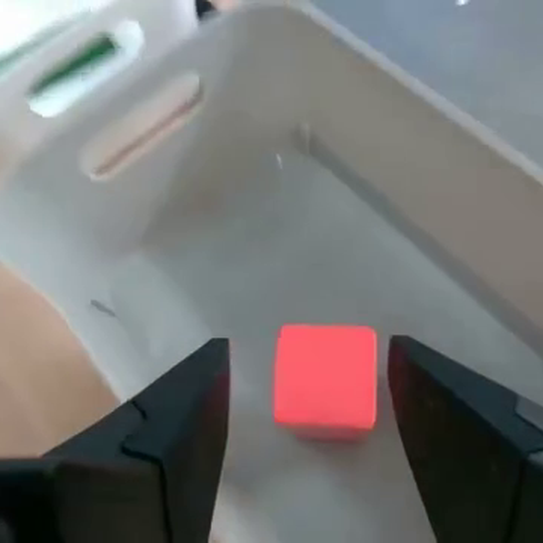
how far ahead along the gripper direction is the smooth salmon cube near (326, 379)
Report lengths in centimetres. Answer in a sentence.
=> Counting only the direction the gripper points, the smooth salmon cube near (326, 379) is ahead of the jaw tips by 2.9 centimeters.
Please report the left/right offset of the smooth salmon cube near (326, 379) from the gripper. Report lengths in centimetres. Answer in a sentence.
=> The off-center distance of the smooth salmon cube near (326, 379) from the gripper centerline is 0.7 centimeters right.
